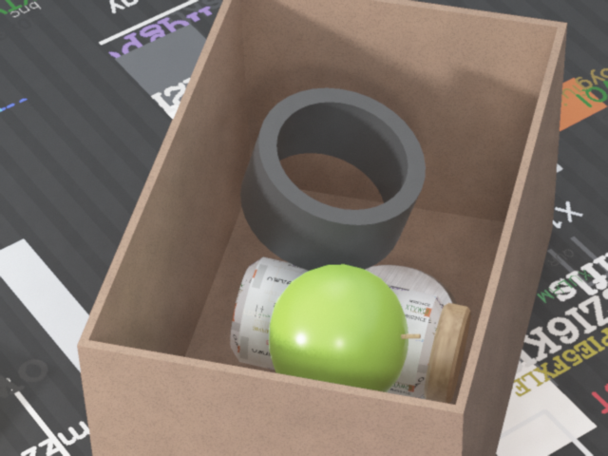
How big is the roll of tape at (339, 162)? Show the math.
Real size ~ 10.7 cm
Edge pixels: (302, 268), (363, 95)
Apparent size = sqrt((363 - 302)**2 + (268 - 95)**2) = 183 px
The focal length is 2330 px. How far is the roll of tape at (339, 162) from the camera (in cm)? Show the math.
Distance = focal length * real size / apparent size = 2330 * 10.7 / 183 = 136.2 cm
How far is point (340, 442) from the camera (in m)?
1.187
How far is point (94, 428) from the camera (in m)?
1.231
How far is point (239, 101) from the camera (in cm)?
143.3
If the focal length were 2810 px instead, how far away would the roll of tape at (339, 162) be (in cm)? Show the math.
Distance = focal length * real size / apparent size = 2810 * 10.7 / 183 = 164.3 cm
